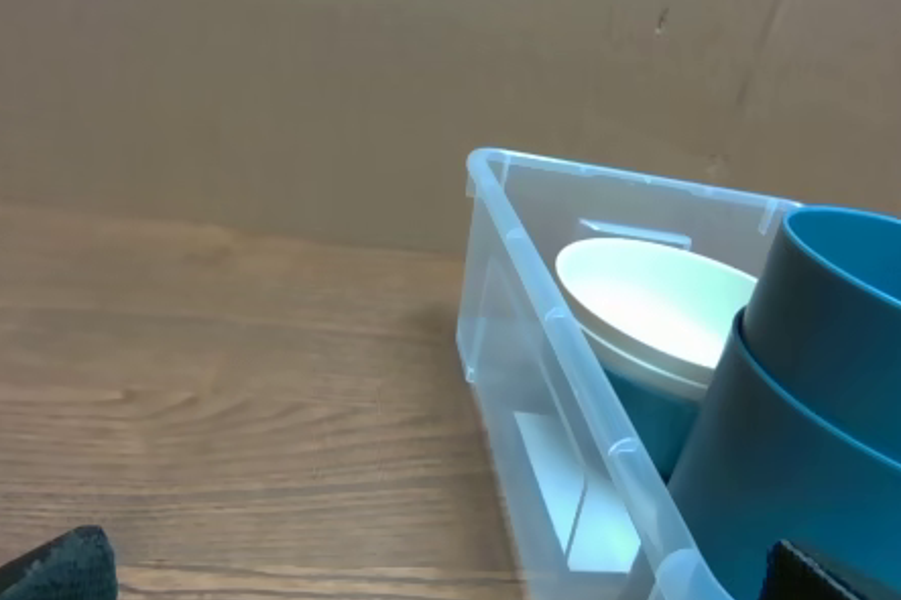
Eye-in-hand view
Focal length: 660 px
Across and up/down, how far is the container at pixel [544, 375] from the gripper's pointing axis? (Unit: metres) 0.044 to the right, 0.075 down
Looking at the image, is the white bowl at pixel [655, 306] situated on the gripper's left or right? right
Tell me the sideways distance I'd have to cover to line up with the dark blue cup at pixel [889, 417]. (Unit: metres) 0.097 to the right
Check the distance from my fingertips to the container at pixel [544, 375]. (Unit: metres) 0.202
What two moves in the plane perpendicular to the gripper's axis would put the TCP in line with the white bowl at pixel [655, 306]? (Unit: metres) 0.125 to the right, 0.089 down
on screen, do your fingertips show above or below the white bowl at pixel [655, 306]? below
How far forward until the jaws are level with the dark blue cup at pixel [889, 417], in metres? 0.048
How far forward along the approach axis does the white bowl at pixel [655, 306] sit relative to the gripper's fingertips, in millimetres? 287
